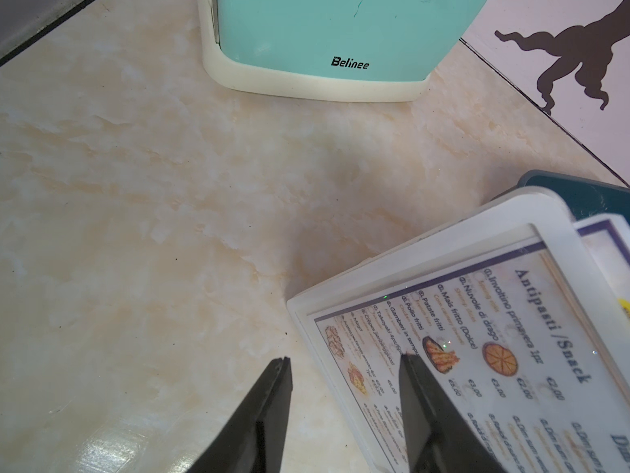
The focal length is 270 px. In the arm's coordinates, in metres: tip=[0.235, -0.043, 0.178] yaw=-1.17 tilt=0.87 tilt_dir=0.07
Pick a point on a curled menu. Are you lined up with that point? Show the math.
Curled menu: pixel (581, 380)
Spot straight below the gripper: (274, 345)
Error right in the image ~ 0.093 m
Error up in the image ~ -0.004 m
Image right, in the arm's axes = (cos(yaw), sin(yaw)) = (cos(-1.17), sin(-1.17)) = (0.390, -0.921)
Image up, in the arm's axes = (-sin(yaw), cos(yaw)) = (0.921, 0.390)
Move = error right * image right + error up * image up = 0.093 * (0.390, -0.921) + (-0.004) * (0.921, 0.390) = (0.033, -0.087) m
New position = tip + move = (0.235, -0.043) + (0.033, -0.087) = (0.268, -0.130) m
Distance to move = sqrt(0.033**2 + (-0.087)**2) = 0.093 m
Lined up (within 0.02 m)? 0.093 >= 0.02, so no
